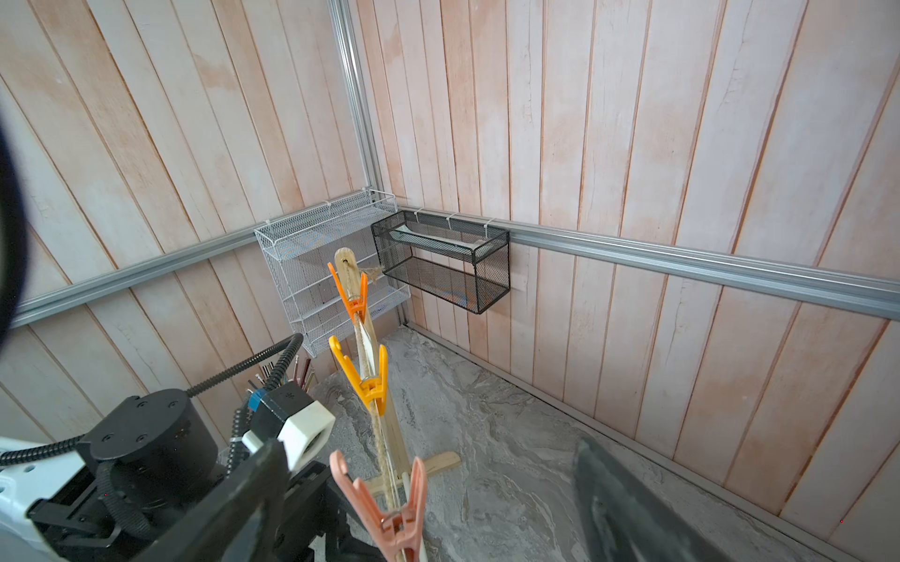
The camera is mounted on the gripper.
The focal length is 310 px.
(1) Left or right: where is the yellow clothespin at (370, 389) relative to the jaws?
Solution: left
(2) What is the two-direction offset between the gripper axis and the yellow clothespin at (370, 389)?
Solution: 4.9 centimeters to the left, 9.1 centimeters down
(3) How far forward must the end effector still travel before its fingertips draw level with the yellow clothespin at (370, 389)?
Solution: 11.7 centimeters
